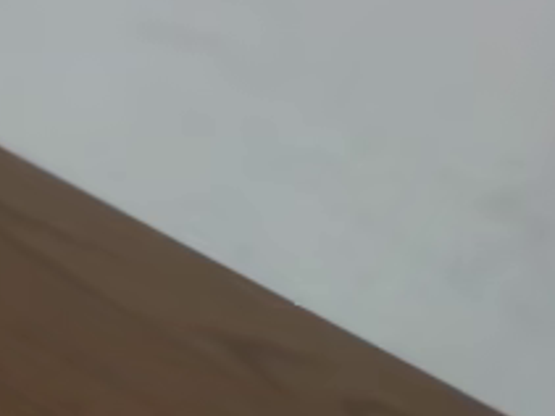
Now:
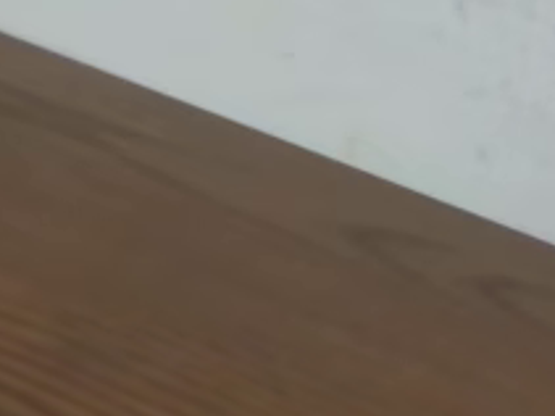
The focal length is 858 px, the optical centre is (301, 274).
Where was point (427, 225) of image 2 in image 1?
[307, 341]
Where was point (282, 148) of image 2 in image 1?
[178, 251]
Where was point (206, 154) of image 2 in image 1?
[103, 249]
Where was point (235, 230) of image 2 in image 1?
[121, 331]
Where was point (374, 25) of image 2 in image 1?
[279, 148]
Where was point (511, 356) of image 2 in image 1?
out of view
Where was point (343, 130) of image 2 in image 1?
[238, 240]
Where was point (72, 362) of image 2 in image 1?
out of view
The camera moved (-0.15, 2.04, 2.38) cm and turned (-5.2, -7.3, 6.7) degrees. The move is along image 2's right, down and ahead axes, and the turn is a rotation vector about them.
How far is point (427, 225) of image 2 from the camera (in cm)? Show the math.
In image 1: (307, 341)
Lens distortion: small
With the camera's turn undone = (307, 341) rotated by (5.2, 7.3, -6.7) degrees = (420, 256)
Shift in y = 256 - 225 = 31 px
Pixels from centre = 256 - 274 = -18 px
Depth = (focal length × move down - pixels from centre × move ahead) / shift = (858 × 2.04 - (-18) × 2.38) / 31 = (1750.32 - (-42.84)) / 31 = 1793.16 / 31 = 57.8 cm
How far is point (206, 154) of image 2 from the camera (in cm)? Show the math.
In image 1: (103, 249)
Lens distortion: small
With the camera's turn undone = (103, 249) rotated by (5.2, 7.3, -6.7) degrees = (208, 189)
Shift in y = 189 - 154 = 35 px
Pixels from centre = 189 - 274 = -85 px
Depth = (focal length × move down - pixels from centre × move ahead) / shift = (858 × 2.04 - (-85) × 2.38) / 35 = (1750.32 - (-202.3)) / 35 = 1952.62 / 35 = 55.8 cm
